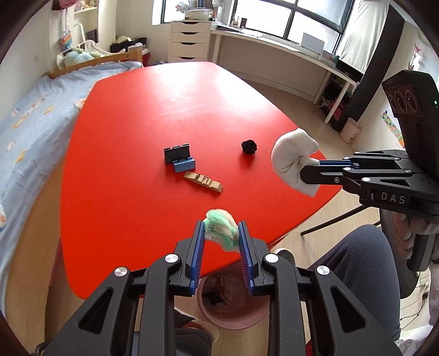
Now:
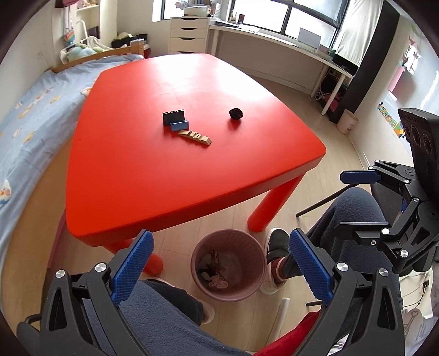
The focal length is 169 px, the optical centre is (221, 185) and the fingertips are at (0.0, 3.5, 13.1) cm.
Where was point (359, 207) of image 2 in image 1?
[372, 251]
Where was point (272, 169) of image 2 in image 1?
[291, 221]
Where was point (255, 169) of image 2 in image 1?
[272, 222]
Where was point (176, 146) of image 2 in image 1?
[181, 193]
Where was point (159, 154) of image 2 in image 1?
[161, 205]
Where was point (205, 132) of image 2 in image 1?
[215, 175]
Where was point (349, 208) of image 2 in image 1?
[362, 251]
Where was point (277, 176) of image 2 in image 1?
[295, 227]
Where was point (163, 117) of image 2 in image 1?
[165, 154]
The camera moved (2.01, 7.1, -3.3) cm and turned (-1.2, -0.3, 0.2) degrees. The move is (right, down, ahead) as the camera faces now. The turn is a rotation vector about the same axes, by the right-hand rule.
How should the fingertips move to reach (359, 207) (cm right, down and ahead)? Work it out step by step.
Match in image 1: (372, 251)
Lens distortion: too large to triangulate
Estimated depth ≈ 22.1 cm
Right of the camera ≈ 24.2 cm
Down from the camera ≈ 3.9 cm
Offset = (right, down, depth) - fingertips = (24.2, 3.9, 22.1) - (0.0, 3.5, 13.1) = (24.2, 0.4, 9.0) cm
Between the fingers? no
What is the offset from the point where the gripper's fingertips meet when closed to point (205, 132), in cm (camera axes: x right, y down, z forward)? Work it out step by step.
Match in image 1: (215, 175)
Lens distortion: small
With the camera's turn undone = (215, 175) rotated by (1.2, 0.3, -0.2) degrees = (216, 171)
Parallax in y = 171 - 132 = 39 px
Pixels from centre = 171 - 185 = -14 px
Depth = (focal length × move down - pixels from centre × move ahead) / parallax = (169 × 7.1 - (-14) × (-3.3)) / 39 = (1199.9 - 46.2) / 39 = 1153.7 / 39 = 29.6 cm
Right of the camera ≈ -3.0 cm
Down from the camera ≈ -9.7 cm
Offset = (right, down, depth) - fingertips = (-3.0, -9.7, 29.6) - (0.0, 3.5, 13.1) = (-3.0, -13.2, 16.5) cm
Between the fingers? no
